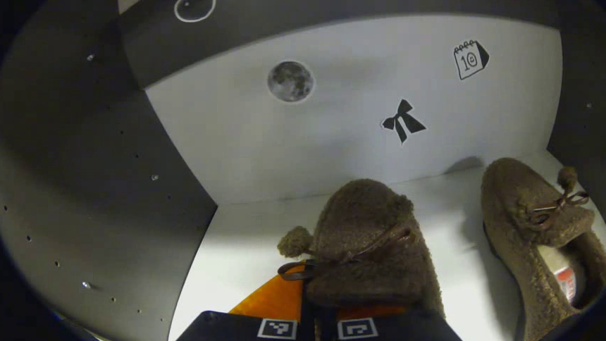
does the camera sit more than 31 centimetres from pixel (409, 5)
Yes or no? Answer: No.
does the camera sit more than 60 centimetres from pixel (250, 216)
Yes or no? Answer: No.
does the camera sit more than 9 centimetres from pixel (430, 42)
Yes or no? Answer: Yes.
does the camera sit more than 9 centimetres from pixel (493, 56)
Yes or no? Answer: Yes.
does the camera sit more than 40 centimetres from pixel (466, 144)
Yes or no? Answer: No.
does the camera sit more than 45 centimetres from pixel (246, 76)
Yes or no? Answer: No.
